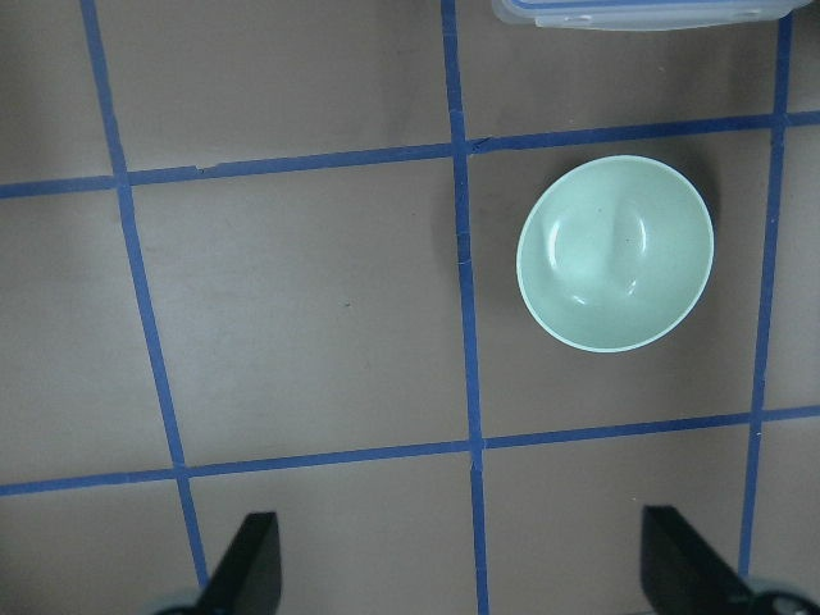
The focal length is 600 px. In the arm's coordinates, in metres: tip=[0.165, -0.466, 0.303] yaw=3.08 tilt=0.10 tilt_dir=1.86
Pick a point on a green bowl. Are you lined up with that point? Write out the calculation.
Green bowl: at (613, 263)
Spot straight below the gripper: (415, 302)
Error right in the picture ≈ 0.152 m
Error up in the picture ≈ 0.027 m
Picture right, in the arm's axes = (cos(yaw), sin(yaw)) = (cos(3.08), sin(3.08)) = (-0.998, 0.062)
Picture up, in the arm's axes = (-sin(yaw), cos(yaw)) = (-0.062, -0.998)
Move = error right · picture right + error up · picture up = 0.152 · (-0.998, 0.062) + 0.027 · (-0.062, -0.998) = (-0.153, -0.018) m
New position = tip + move = (0.165, -0.466) + (-0.153, -0.018) = (0.012, -0.484) m
Distance to move = √((-0.153)² + (-0.018)²) = 0.154 m
Lined up (within 0.02 m)? 0.154 ≥ 0.02, so no
